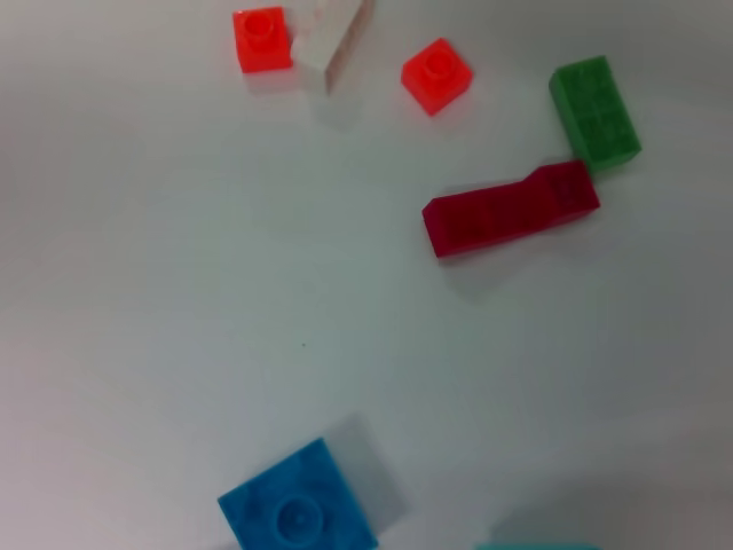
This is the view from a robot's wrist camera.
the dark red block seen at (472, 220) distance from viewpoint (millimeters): 195
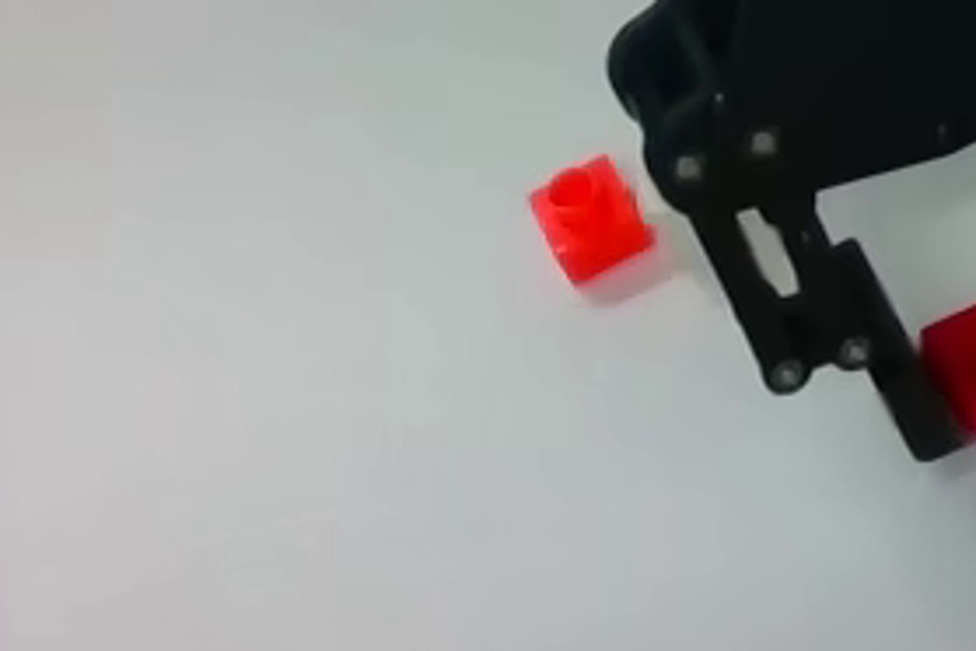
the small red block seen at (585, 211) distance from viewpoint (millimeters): 344
